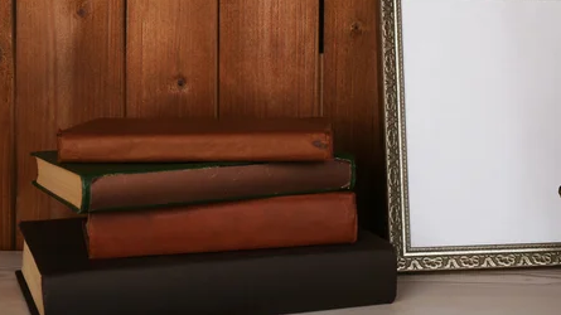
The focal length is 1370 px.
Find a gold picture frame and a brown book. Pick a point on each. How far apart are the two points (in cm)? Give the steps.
Gold picture frame: at (399, 143), depth ≈ 125.5 cm
Brown book: at (182, 182), depth ≈ 112.2 cm
Difference across the image ≈ 18.1 cm
Depth difference = 125.5 − 112.2 = 13.3 cm
Distance = √(difference across the image² + depth difference²) = √(18.1² + 13.3²) = 22.5 cm
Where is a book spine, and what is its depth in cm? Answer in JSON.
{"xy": [196, 148], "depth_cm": 113.4}
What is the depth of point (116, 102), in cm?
132.1
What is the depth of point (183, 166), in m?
1.12
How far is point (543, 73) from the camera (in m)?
1.29
